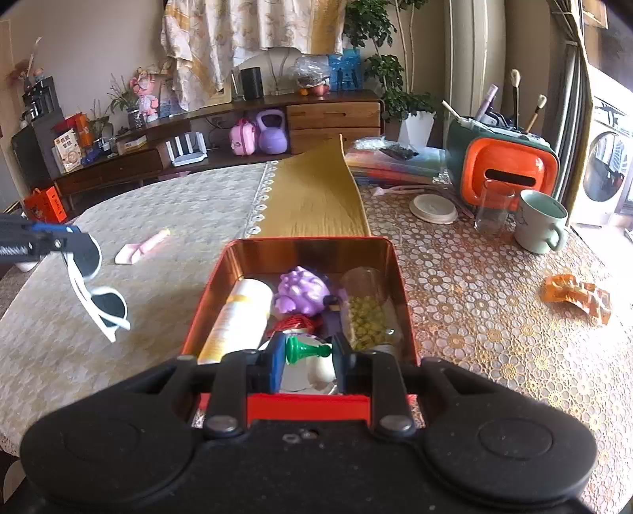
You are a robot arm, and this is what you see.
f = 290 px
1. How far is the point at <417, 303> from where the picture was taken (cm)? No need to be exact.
The depth is 32 centimetres.
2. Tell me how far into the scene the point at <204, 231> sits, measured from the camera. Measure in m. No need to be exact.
Roughly 0.46 metres from the viewpoint.
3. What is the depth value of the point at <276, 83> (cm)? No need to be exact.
Estimated at 162 centimetres.
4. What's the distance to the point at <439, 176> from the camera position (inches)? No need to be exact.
It's 19 inches away.
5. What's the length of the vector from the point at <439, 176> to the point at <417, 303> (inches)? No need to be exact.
Approximately 12 inches.
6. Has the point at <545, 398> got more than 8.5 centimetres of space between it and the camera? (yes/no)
Yes.
